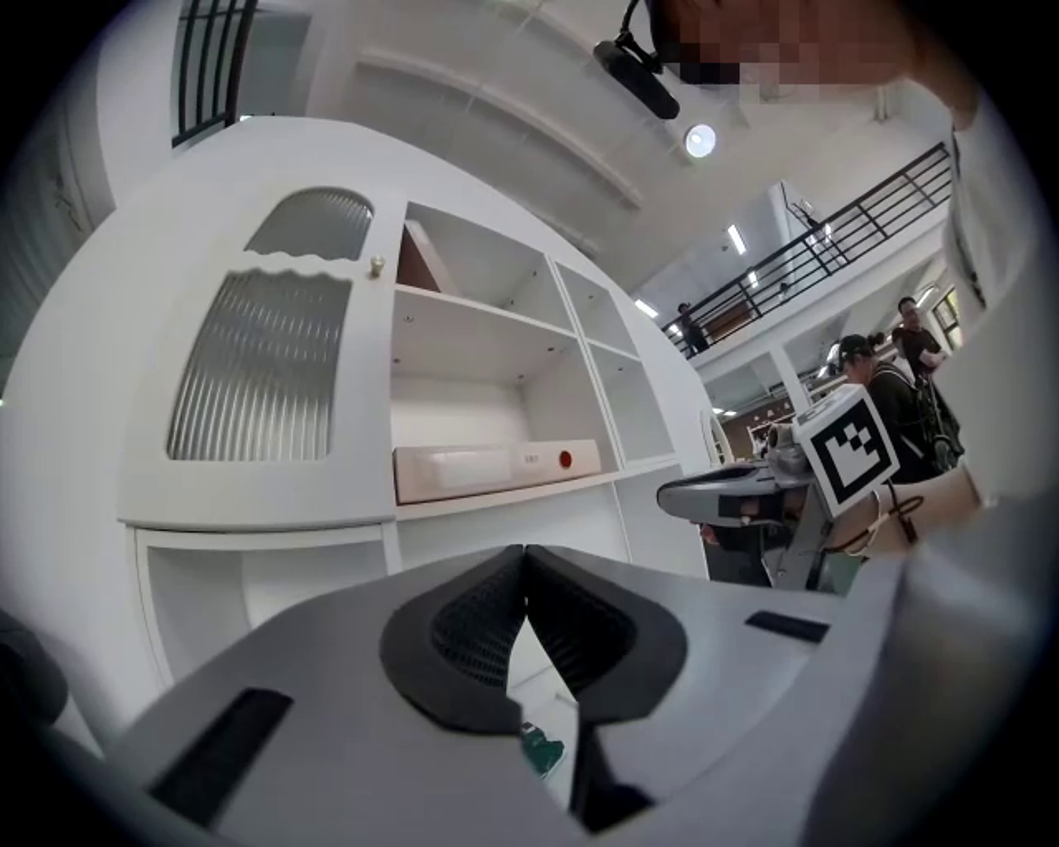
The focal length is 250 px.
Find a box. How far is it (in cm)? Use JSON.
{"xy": [488, 468], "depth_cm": 28.5}
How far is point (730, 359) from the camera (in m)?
3.334
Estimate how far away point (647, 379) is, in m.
0.675
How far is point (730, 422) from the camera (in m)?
5.683
